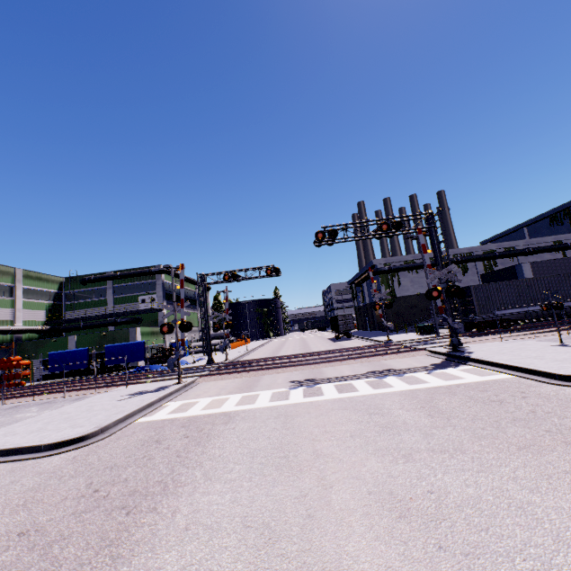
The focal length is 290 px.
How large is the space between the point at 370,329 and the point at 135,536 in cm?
4951

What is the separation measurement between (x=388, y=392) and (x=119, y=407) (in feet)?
37.8

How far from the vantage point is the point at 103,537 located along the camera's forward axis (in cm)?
450

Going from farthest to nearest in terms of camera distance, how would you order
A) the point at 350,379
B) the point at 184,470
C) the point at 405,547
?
the point at 350,379 > the point at 184,470 > the point at 405,547

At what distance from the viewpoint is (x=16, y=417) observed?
624 inches

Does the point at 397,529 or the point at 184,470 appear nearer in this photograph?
the point at 397,529

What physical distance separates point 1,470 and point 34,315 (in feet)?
142

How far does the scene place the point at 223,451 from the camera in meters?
7.21

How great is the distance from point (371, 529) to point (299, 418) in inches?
204

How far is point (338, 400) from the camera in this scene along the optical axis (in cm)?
1050

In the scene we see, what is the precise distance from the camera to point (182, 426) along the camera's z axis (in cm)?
974

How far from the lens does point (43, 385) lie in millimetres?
26506

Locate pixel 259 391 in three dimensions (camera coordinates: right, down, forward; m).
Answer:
(-1.24, 5.09, 13.76)

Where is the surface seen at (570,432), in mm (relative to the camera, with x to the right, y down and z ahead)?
(5879, 3050, 5924)

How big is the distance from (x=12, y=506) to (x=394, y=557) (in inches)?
288

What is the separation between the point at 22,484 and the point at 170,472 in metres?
3.68

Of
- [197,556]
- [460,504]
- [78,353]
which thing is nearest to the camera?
[197,556]

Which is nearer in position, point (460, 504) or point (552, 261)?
point (460, 504)

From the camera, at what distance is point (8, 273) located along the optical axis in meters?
37.8

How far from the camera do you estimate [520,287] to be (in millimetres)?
23920

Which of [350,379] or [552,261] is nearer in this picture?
[350,379]

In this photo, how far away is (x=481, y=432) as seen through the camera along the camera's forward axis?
644cm

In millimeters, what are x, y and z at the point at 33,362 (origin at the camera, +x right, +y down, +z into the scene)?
(-32370, 10002, 37055)
